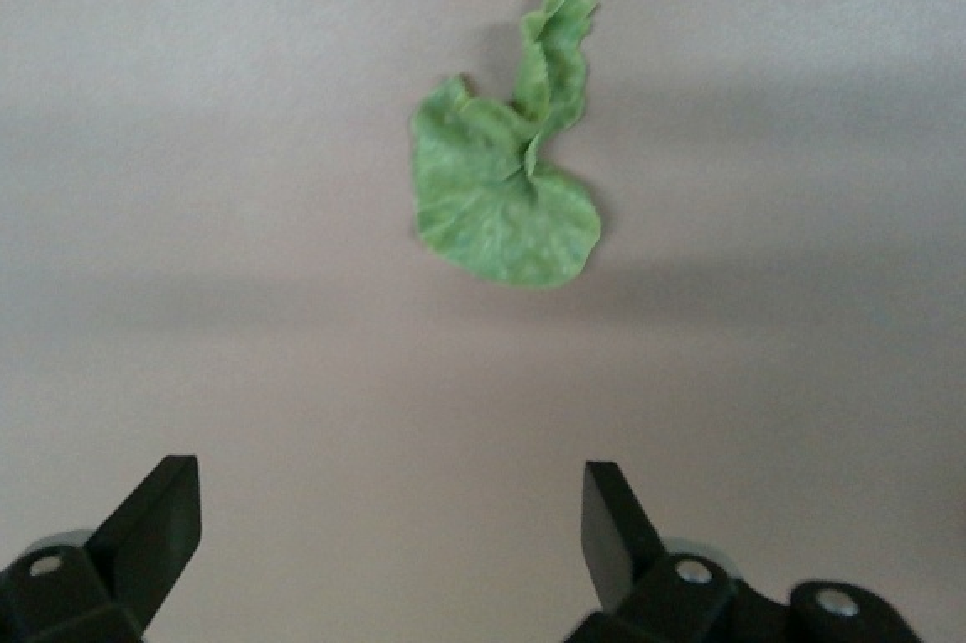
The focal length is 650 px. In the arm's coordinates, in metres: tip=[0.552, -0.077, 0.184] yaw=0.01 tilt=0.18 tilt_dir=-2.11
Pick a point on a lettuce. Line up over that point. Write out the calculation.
Lettuce: pixel (506, 180)
Where the gripper would land: (447, 279)
Offset right in the picture ~ 0.031 m
Offset up in the picture ~ 0.053 m
Picture right, in the arm's axes = (cos(yaw), sin(yaw)) = (cos(0.01), sin(0.01)) = (1.000, 0.010)
Picture up, in the arm's axes = (-sin(yaw), cos(yaw)) = (-0.010, 1.000)
Move = offset right * picture right + offset up * picture up = 0.031 * (1.000, 0.010) + 0.053 * (-0.010, 1.000) = (0.030, 0.053) m
Goal = tip + move = (0.552, -0.077) + (0.030, 0.053) = (0.582, -0.024) m
Distance to move = sqrt(0.030**2 + 0.053**2) = 0.061 m
Lined up before the move (within 0.02 m)? 0.061 >= 0.02, so no
